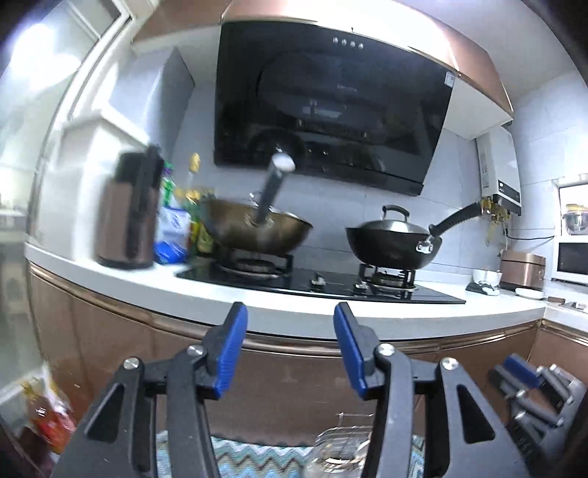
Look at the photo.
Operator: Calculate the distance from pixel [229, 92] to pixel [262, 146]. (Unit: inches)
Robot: 9.9 inches
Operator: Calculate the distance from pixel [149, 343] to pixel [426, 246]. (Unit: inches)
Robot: 26.9 inches
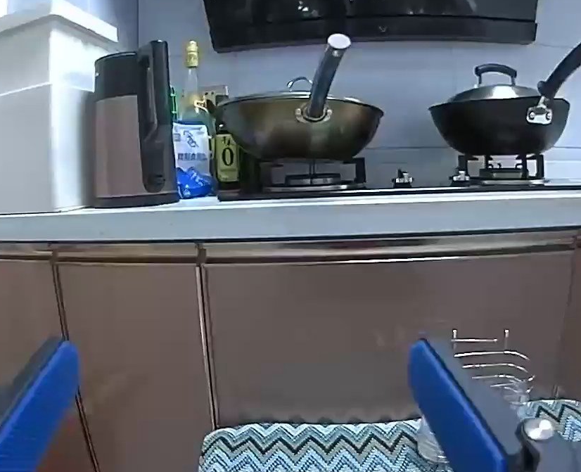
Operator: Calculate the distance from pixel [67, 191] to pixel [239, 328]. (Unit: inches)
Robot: 14.2 inches
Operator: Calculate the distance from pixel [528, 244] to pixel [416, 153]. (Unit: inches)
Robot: 23.7 inches
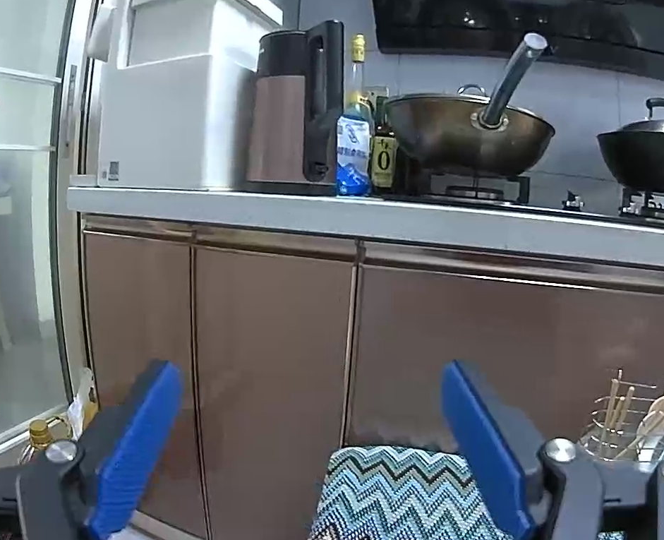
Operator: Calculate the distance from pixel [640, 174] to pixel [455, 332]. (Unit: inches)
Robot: 20.1 inches
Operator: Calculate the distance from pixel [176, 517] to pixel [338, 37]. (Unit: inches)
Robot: 38.3 inches
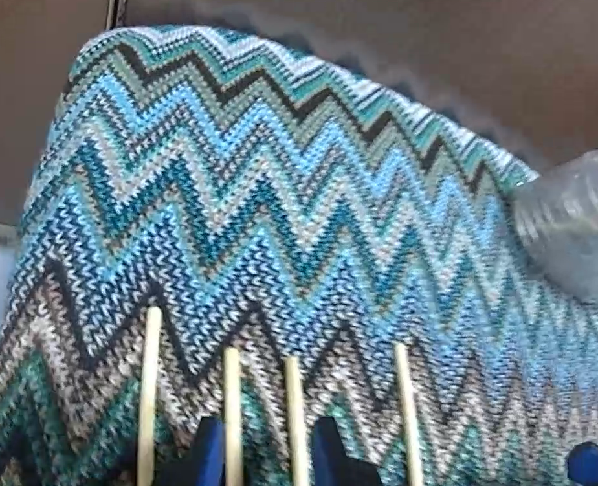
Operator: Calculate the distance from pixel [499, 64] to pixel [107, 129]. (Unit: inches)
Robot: 10.6 inches
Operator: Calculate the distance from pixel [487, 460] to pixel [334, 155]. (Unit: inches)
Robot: 7.5 inches
